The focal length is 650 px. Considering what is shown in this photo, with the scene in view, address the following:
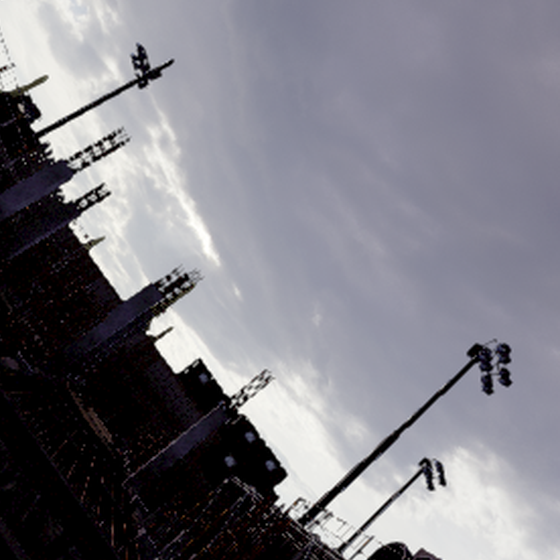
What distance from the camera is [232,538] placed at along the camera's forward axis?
1091cm

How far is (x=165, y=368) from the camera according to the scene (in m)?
52.3

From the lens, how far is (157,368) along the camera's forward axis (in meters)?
52.2

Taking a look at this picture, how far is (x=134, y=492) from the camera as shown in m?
23.2

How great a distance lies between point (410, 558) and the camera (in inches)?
698
